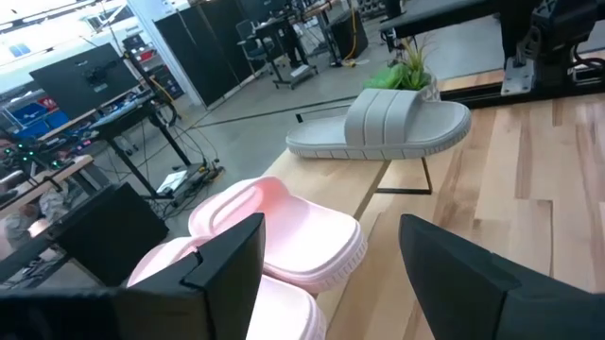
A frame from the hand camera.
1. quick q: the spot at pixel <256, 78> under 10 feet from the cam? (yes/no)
no
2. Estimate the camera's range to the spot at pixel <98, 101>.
8.6 feet
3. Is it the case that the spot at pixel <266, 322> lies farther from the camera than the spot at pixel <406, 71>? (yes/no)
no
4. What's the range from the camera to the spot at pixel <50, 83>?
7.8 feet
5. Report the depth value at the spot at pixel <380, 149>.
1.2 feet
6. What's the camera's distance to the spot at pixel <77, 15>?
13.4 feet
